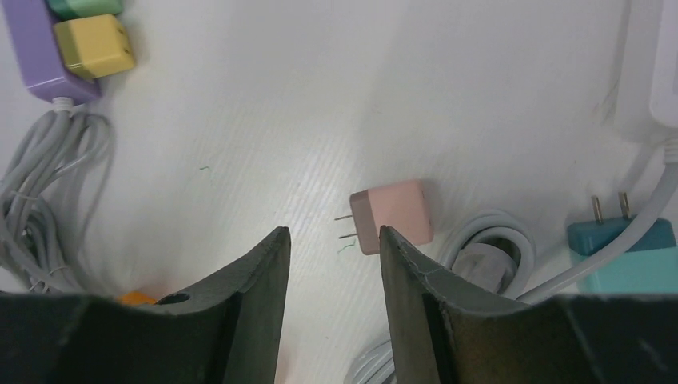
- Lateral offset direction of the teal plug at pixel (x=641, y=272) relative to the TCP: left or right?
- Right.
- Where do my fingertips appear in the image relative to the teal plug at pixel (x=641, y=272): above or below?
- Above.
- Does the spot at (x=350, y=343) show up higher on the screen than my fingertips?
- No.
